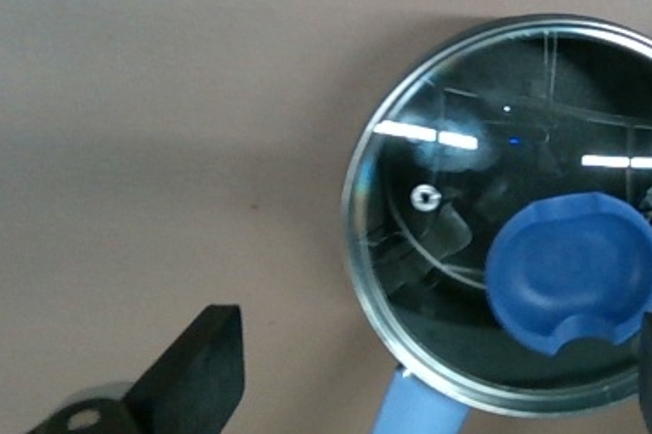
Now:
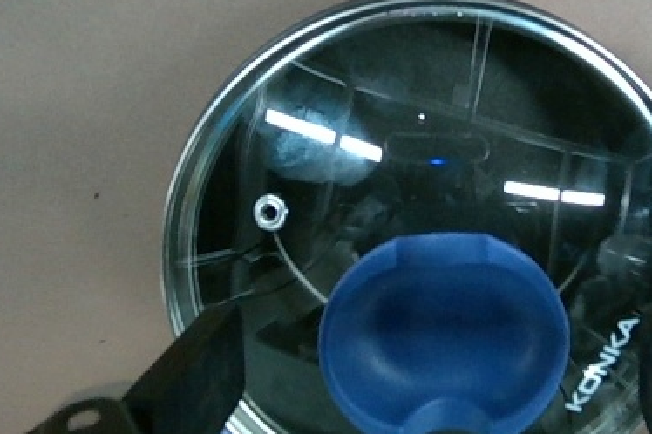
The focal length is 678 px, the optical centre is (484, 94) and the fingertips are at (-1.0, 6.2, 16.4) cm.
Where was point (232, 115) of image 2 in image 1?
[384, 129]
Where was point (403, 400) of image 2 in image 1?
[549, 318]
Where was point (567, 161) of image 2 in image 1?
[631, 133]
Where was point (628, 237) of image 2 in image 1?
out of view
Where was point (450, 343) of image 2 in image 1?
[579, 273]
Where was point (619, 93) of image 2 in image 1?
out of view
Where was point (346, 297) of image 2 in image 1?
[502, 248]
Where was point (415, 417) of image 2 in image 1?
[559, 330]
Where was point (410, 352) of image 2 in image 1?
[551, 283]
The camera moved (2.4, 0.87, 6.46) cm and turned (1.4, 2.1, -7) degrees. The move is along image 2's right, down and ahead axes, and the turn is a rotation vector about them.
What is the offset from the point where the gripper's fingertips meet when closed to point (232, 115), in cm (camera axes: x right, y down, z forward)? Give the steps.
Same point in image 1: (384, 129)
Lens distortion: small
With the camera's turn undone = (384, 129) rotated by (-1.4, -2.1, 7) degrees = (354, 132)
Parallax in x = 354 - 232 = 122 px
Pixels from centre = 354 - 484 = -130 px
Depth = (focal length * move right - pixels from centre * move ahead) / parallax = (678 * 2.4 - (-130) * 6.46) / 122 = (1627.2 - (-839.8)) / 122 = 2467 / 122 = 20.2 cm
Right of the camera = (x - centre x) * depth / focal length = (232 - 484) * 20.2 / 678 = -7.5 cm
Down from the camera = (y - centre y) * depth / focal length = (115 - 94) * 20.2 / 678 = 0.6 cm
From the fingertips = (right, down, depth) - fingertips = (-7.5, 0.6, 20.2) - (-1.0, 6.2, 16.4) = (-6.5, -5.6, 3.8) cm
If I closed now, would that point be between the fingertips? no
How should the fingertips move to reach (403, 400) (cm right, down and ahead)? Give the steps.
Same point in image 1: (549, 318)
Lens distortion: small
With the camera's turn undone = (549, 318) rotated by (-1.4, -2.1, 7) degrees = (496, 341)
Parallax in x = 496 - 403 = 93 px
Pixels from centre = 496 - 484 = 12 px
Depth = (focal length * move right - pixels from centre * move ahead) / parallax = (678 * 2.4 - 12 * 6.46) / 93 = (1627.2 - 77.52) / 93 = 1549.68 / 93 = 16.7 cm
Right of the camera = (x - centre x) * depth / focal length = (403 - 484) * 16.7 / 678 = -2.0 cm
Down from the camera = (y - centre y) * depth / focal length = (400 - 94) * 16.7 / 678 = 7.5 cm
From the fingertips = (right, down, depth) - fingertips = (-2.0, 7.5, 16.7) - (-1.0, 6.2, 16.4) = (-1.0, 1.3, 0.3) cm
If I closed now, would that point be between the fingertips? maybe
